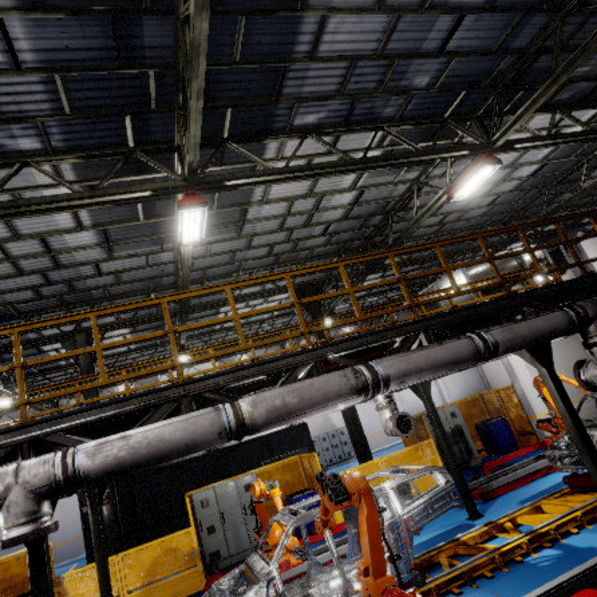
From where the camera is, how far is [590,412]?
16.5 metres

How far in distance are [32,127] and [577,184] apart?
68.3 ft

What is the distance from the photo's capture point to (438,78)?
9403 millimetres

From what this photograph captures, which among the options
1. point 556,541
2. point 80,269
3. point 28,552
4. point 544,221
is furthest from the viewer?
point 80,269

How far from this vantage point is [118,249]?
11.9m

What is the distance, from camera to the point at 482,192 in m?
16.6

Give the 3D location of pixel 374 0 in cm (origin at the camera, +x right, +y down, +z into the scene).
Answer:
(124, -496, 702)

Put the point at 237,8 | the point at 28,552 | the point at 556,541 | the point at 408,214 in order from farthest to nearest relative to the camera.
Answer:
the point at 408,214, the point at 556,541, the point at 237,8, the point at 28,552

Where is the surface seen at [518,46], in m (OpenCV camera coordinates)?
(4.71, -5.46, 9.31)

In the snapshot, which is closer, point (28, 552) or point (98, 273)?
point (28, 552)

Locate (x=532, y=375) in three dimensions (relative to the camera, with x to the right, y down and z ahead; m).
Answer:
(8.55, 2.80, 16.39)

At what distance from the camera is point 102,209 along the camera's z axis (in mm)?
9896

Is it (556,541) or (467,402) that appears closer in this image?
(556,541)

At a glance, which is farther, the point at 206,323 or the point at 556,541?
the point at 556,541

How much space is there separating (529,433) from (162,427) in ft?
49.5

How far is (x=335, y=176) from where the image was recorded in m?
11.8

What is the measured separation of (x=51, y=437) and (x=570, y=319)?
318 inches

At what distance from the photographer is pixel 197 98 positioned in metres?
6.20

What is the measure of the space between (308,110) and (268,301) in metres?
13.0

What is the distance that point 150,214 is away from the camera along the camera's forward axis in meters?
10.8

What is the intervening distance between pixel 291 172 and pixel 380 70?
2686 millimetres

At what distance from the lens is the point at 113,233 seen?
11.0 m

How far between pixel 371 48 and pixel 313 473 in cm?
1206
